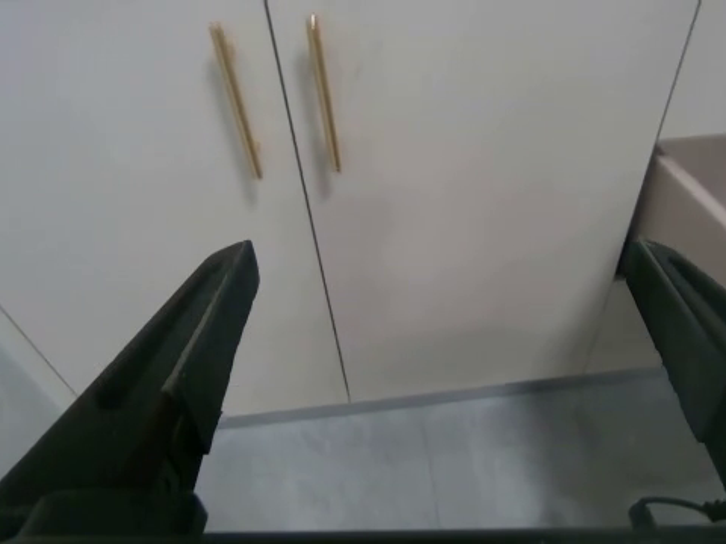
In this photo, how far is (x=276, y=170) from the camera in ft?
1.767

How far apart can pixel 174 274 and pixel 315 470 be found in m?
0.475

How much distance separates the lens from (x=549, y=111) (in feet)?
1.688

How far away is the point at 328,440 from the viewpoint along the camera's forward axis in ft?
3.080

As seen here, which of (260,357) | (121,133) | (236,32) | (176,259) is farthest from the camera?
(260,357)

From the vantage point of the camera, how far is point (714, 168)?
69.3 centimetres

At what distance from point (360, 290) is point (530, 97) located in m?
0.319

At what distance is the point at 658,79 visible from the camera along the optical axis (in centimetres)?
49.8

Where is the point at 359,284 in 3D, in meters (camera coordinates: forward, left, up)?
(0.661, 0.004, -0.017)

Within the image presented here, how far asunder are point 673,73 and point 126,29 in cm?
53.0

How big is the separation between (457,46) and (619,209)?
31.0 cm

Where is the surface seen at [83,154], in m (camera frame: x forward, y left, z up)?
(0.510, 0.272, 0.115)

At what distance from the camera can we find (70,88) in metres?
0.467

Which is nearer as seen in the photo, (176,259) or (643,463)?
(176,259)

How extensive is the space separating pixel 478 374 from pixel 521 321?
0.136m

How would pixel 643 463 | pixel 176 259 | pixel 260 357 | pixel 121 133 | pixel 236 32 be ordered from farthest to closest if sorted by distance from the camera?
pixel 643 463 > pixel 260 357 > pixel 176 259 > pixel 121 133 > pixel 236 32

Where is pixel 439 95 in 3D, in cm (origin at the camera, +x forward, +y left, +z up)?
(49.5, -7.7, 17.8)

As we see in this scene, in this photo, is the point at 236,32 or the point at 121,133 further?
the point at 121,133

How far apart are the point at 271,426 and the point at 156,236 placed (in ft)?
1.696

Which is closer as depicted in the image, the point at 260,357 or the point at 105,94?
the point at 105,94

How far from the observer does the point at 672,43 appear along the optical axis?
0.474 metres

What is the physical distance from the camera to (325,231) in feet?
1.964

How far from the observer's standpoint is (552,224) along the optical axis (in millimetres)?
618
